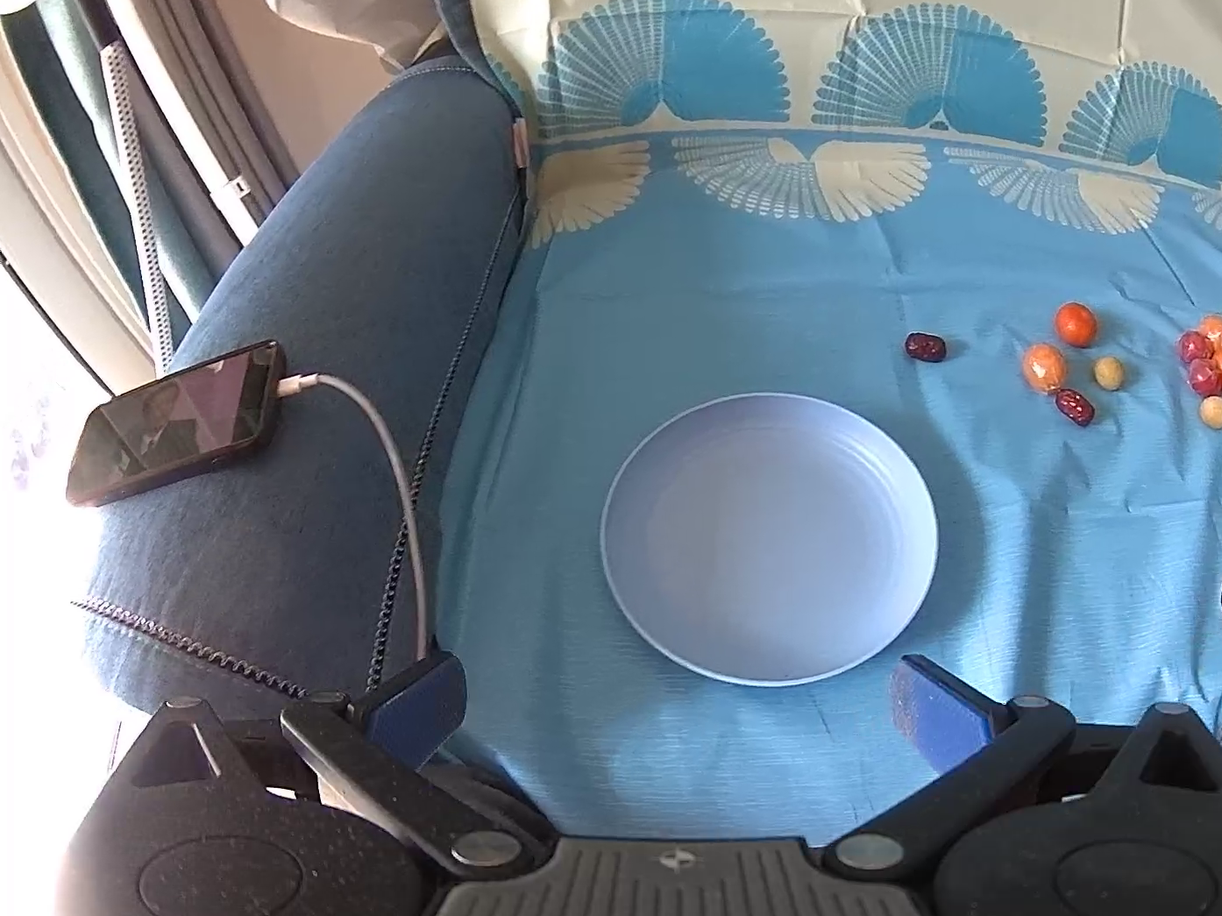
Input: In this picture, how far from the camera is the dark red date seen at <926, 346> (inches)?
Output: approx. 17.8 in
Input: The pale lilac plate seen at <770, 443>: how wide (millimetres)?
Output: approx. 197 mm
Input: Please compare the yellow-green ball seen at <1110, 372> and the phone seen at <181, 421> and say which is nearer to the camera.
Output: the phone
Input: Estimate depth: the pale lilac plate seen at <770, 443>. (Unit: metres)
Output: approx. 0.419 m
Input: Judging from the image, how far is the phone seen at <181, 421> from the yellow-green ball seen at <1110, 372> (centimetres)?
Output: approx. 61.7 cm
